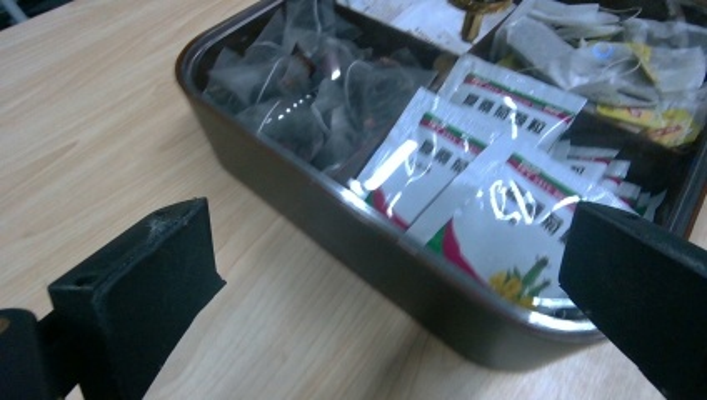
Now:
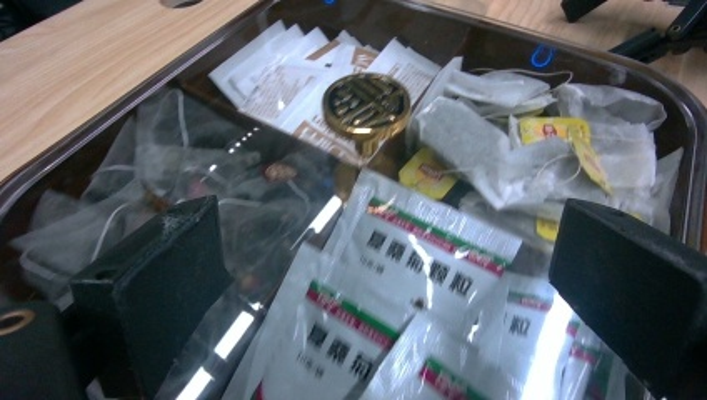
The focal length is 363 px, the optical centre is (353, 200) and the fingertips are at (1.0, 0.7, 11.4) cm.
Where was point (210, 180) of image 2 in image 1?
[342, 52]
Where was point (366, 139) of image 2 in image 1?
[478, 9]
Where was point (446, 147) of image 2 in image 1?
[527, 50]
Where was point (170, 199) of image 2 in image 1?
[316, 59]
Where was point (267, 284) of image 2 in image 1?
[383, 121]
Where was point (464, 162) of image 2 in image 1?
[541, 62]
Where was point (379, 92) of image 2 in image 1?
out of view
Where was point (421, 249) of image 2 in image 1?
[506, 104]
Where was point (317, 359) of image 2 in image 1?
[426, 162]
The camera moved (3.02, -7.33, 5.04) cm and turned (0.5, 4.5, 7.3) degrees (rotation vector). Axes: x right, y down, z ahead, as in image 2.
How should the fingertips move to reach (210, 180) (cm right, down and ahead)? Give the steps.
Match in image 1: (342, 52)
Lens distortion: small
Without the rotation = (342, 52) rotated by (-0.5, -4.5, -7.3) degrees = (295, 59)
Disparity in y = 59 - 180 = -121 px
Pixels from centre = 59 - 200 = -141 px
Depth = (focal length · move down - pixels from centre · move ahead) / disparity = (363 · (-7.33) - (-141) · 5.04) / (-121) = (-2660.79 - (-710.64)) / (-121) = -1950.15 / (-121) = 16.1 cm
Right of the camera = (x - centre x) · depth / focal length = (210 - 353) · 16.1 / 363 = -6.3 cm
Down from the camera = (y - centre y) · depth / focal length = (180 - 200) · 16.1 / 363 = -0.9 cm
Offset = (right, down, depth) - fingertips = (-6.3, -0.9, 16.1) - (1.0, 0.7, 11.4) = (-7.3, -1.6, 4.7) cm
Between the fingers? no
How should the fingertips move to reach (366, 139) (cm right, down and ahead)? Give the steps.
Match in image 1: (478, 9)
Lens distortion: small
Without the rotation = (478, 9) rotated by (-0.5, -4.5, -7.3) degrees = (422, 5)
Disparity in y = 5 - 139 = -134 px
Pixels from centre = 5 - 200 = -195 px
Depth = (focal length · move down - pixels from centre · move ahead) / disparity = (363 · (-7.33) - (-195) · 5.04) / (-134) = (-2660.79 - (-982.8)) / (-134) = -1677.99 / (-134) = 12.5 cm
Right of the camera = (x - centre x) · depth / focal length = (366 - 353) · 12.5 / 363 = 0.4 cm
Down from the camera = (y - centre y) · depth / focal length = (139 - 200) · 12.5 / 363 = -2.1 cm
Offset = (right, down, depth) - fingertips = (0.4, -2.1, 12.5) - (1.0, 0.7, 11.4) = (-0.6, -2.8, 1.1) cm
Between the fingers? no
